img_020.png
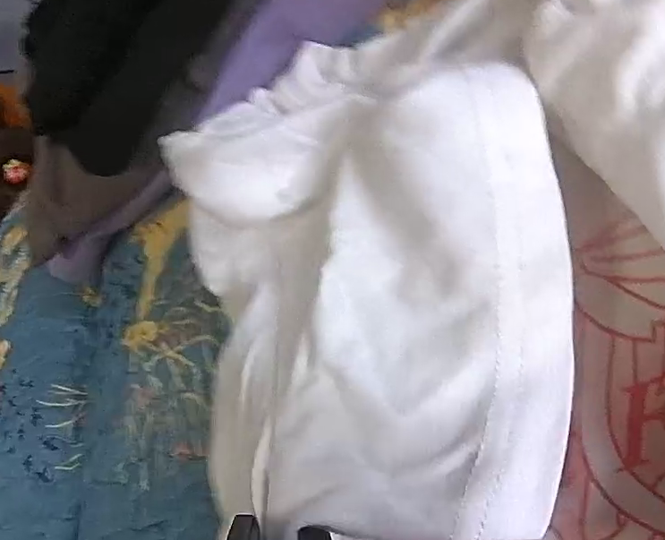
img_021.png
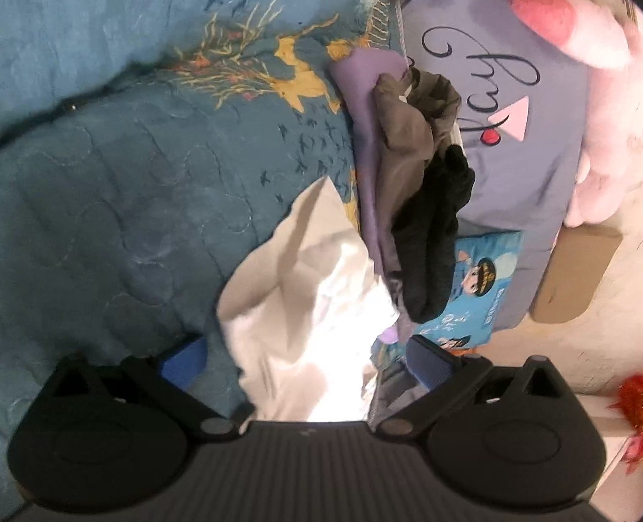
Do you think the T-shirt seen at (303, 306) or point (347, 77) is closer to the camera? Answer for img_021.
T-shirt seen at (303, 306)
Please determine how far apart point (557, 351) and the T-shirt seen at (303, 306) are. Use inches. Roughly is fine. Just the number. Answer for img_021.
59
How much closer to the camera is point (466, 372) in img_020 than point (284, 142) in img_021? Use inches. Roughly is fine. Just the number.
3
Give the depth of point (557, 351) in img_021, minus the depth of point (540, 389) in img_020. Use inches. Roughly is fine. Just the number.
38
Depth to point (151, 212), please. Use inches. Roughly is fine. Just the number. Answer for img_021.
5
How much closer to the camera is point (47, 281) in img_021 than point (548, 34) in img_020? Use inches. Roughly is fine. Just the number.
3
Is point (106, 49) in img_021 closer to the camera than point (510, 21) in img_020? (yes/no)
yes
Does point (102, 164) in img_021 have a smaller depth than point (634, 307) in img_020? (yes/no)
yes
